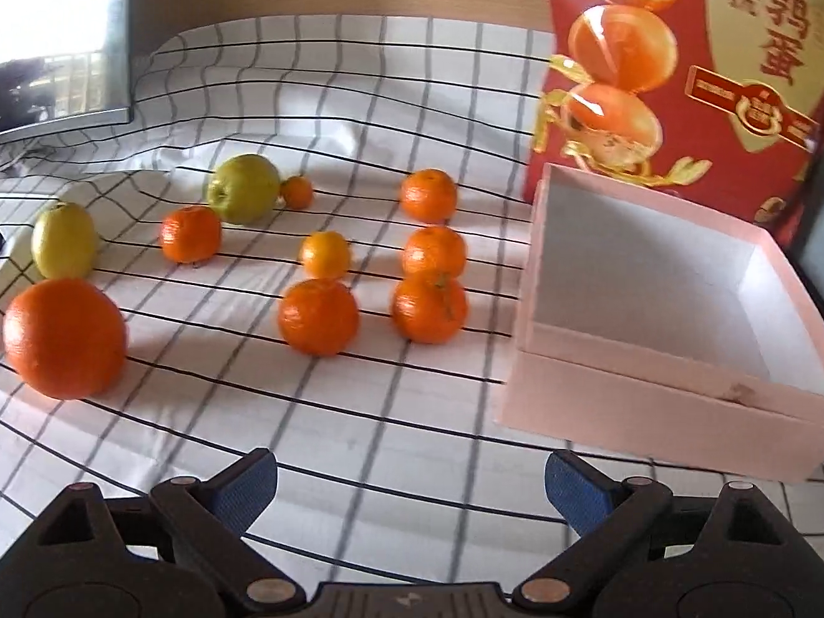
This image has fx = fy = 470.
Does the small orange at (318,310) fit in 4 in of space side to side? Yes
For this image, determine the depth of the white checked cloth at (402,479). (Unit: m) The camera is 0.20 m from the white checked cloth at (402,479).
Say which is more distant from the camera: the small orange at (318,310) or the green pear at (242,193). It would be the green pear.
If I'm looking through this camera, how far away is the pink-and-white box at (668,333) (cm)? Its depth is about 28 cm.
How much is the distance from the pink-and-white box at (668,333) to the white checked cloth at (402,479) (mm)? Roughly 210 mm in a straight line.
